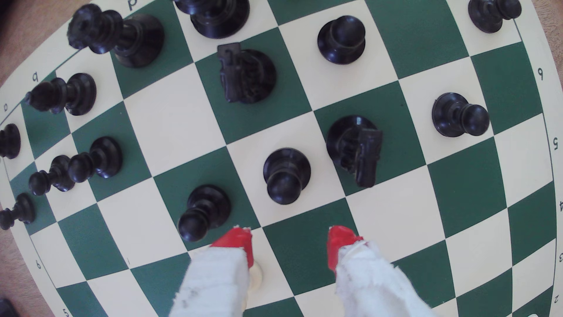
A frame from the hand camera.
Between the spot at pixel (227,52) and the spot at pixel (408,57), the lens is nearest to the spot at pixel (227,52).
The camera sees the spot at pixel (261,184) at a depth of 5.8 inches.
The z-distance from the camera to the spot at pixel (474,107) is 4.5 inches.
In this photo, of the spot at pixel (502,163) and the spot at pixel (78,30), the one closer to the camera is the spot at pixel (78,30).
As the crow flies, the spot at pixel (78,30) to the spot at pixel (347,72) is 4.1 inches.
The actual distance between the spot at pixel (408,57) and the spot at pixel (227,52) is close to 3.0 inches.
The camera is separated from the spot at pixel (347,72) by 5.5 inches.
